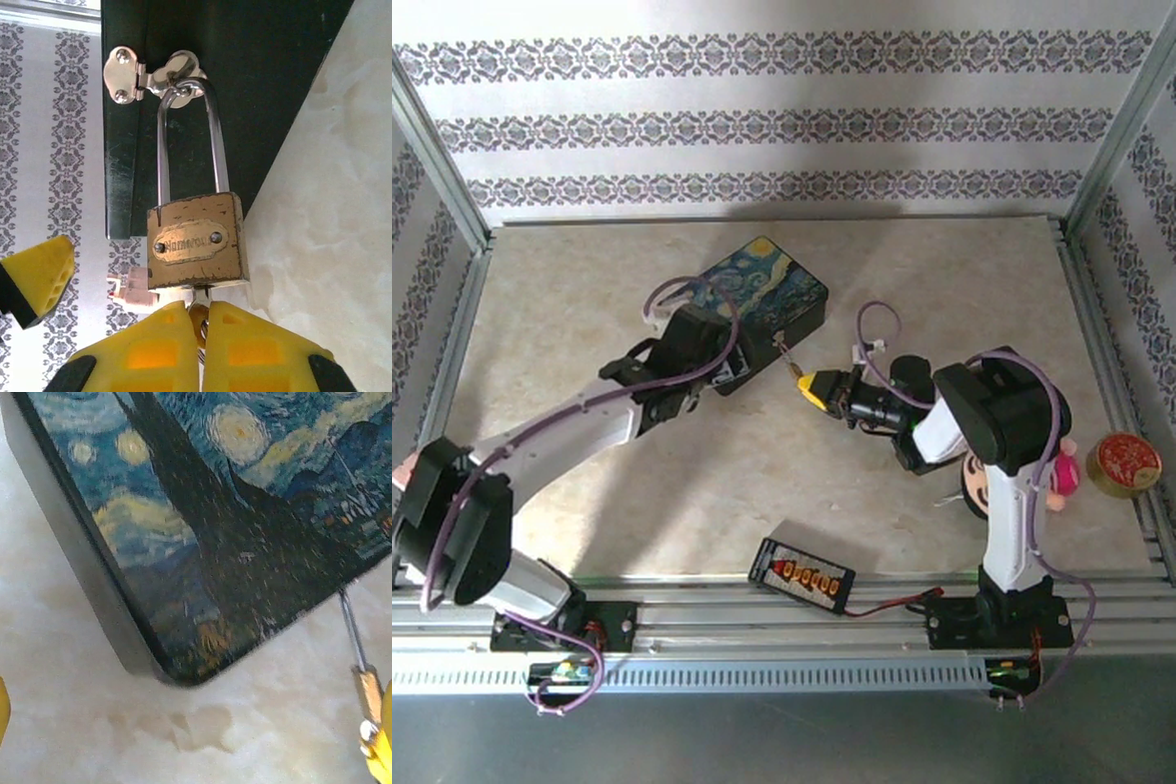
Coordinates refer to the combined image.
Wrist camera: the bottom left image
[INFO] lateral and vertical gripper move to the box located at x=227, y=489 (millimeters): right by 14 / up by 25
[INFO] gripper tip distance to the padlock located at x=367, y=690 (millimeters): 145
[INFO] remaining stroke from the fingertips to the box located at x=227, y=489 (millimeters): 98
